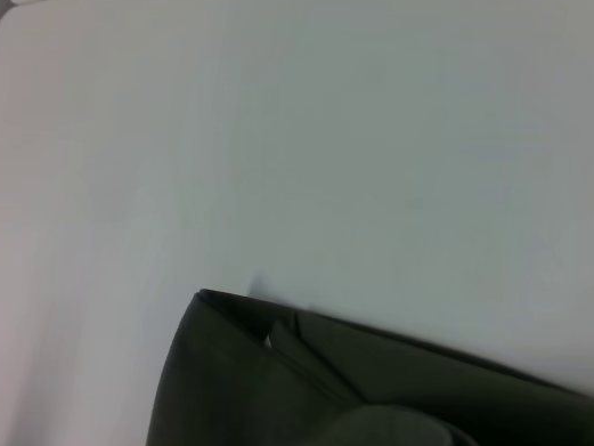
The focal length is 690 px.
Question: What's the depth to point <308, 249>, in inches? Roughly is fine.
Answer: 16

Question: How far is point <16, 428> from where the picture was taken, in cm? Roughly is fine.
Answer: 53

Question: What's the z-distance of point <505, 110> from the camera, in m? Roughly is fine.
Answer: 0.34

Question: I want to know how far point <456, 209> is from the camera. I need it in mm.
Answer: 338

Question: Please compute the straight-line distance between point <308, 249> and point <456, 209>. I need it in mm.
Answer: 94

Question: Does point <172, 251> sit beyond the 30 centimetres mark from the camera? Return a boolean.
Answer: true

